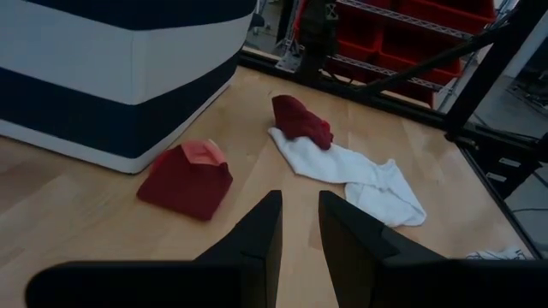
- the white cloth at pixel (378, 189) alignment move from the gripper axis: Right by 12.4 cm, then down by 11.1 cm.
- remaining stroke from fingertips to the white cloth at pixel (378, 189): 23.3 cm.
